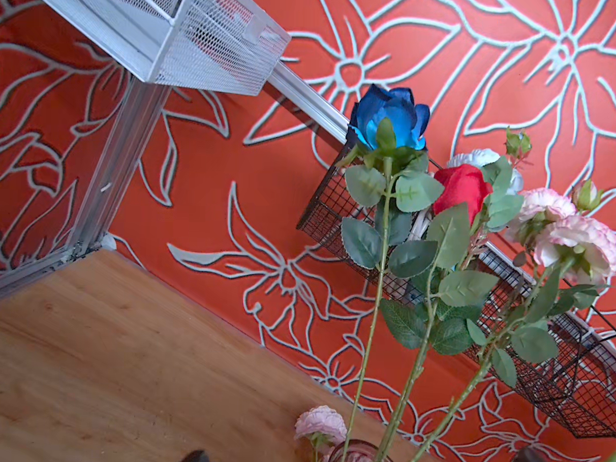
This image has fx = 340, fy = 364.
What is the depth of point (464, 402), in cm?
72.6
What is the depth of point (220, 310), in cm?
65.6
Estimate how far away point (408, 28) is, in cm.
48.1
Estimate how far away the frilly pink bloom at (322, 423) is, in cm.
50.0
